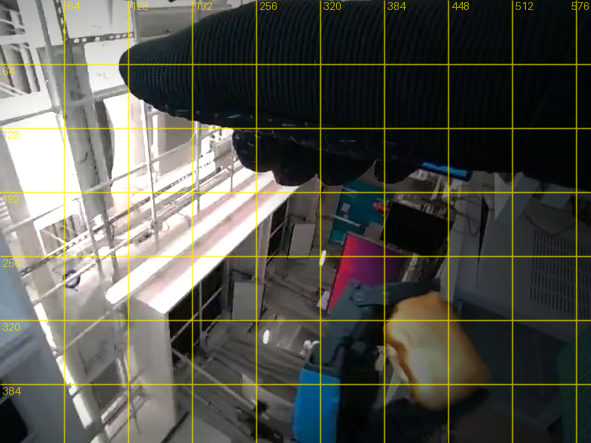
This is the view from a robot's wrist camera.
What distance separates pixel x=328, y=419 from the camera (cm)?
Around 21.1 centimetres
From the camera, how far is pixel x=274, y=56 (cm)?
Around 7.2 centimetres
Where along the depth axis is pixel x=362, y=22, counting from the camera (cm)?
Around 6.9 centimetres
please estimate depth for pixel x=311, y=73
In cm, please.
Around 7.1 centimetres
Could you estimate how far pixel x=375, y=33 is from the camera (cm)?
Around 6.9 centimetres
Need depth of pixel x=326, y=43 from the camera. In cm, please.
Around 7.0 centimetres
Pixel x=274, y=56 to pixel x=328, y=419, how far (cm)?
Around 20.2 centimetres
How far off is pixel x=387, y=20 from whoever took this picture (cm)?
Around 6.8 centimetres
